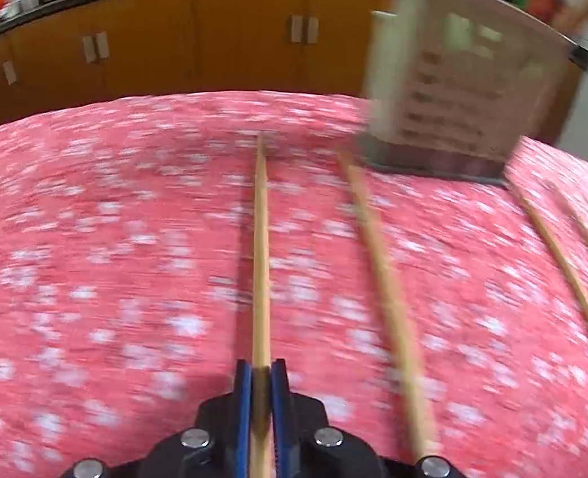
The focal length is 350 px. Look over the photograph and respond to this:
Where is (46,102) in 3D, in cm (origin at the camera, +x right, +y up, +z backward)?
(-101.1, 62.6, -111.1)

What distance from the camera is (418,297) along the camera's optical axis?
16.6cm

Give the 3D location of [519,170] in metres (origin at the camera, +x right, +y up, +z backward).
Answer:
(0.232, 0.078, -0.298)

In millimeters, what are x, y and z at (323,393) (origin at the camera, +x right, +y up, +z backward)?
(13, -60, -126)

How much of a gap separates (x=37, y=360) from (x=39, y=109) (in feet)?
5.018

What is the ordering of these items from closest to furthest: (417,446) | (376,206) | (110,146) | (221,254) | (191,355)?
(417,446) → (191,355) → (221,254) → (376,206) → (110,146)

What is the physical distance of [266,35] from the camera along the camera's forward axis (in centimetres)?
115.0

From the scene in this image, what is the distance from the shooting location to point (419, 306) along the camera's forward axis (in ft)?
0.530

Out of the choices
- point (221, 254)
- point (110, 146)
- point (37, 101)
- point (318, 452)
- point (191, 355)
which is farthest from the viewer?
point (37, 101)

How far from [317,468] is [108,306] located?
0.123 meters

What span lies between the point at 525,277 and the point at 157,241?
0.223 metres

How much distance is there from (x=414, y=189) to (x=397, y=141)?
1.41 inches

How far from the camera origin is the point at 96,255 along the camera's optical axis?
0.538 feet

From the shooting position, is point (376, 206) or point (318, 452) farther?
point (376, 206)

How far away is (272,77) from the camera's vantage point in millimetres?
1277

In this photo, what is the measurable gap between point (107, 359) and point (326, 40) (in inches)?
54.01

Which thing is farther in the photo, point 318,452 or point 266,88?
point 266,88

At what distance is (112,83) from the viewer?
1.149 m

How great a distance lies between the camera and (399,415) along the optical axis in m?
0.121

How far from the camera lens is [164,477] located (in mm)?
52

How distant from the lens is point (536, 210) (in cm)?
25.0

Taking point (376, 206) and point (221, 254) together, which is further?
point (376, 206)

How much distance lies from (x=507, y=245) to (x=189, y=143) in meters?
0.242
